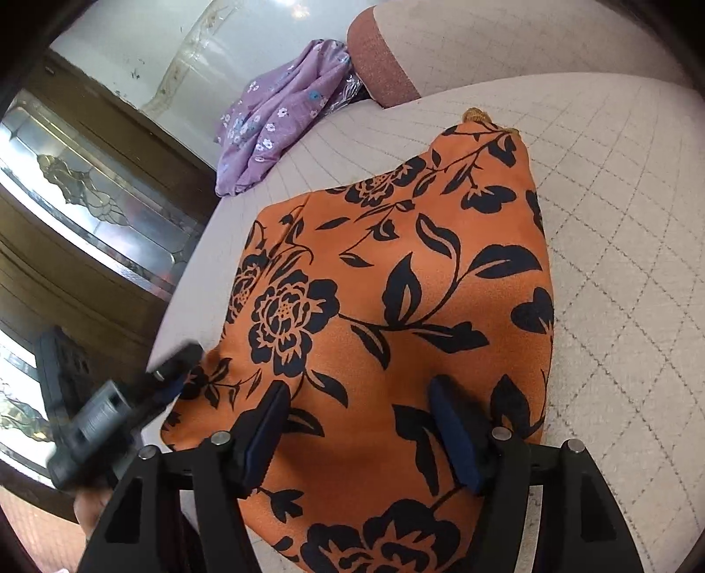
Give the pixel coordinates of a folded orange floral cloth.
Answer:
(397, 282)

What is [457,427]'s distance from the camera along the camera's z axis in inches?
3.03

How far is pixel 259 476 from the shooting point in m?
0.07

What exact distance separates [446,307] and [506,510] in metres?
0.08

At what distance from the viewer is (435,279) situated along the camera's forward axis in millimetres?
109

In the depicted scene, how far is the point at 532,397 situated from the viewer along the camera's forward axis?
0.08 meters

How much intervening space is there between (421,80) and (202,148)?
3.029 ft

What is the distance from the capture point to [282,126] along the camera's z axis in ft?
1.35

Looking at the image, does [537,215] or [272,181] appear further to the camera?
[272,181]

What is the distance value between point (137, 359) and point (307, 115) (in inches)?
39.22

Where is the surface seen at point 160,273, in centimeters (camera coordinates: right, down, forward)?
(-73.2, -13.0, 81.5)

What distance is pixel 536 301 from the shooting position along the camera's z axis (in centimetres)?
8.5

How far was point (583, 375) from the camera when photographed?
0.09 meters

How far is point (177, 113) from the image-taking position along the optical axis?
0.67 m

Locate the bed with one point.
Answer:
(617, 221)

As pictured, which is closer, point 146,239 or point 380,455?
point 380,455

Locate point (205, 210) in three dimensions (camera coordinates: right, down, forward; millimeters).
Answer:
(-597, -390, 905)

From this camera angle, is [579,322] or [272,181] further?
[272,181]

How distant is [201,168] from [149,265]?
42.8cm
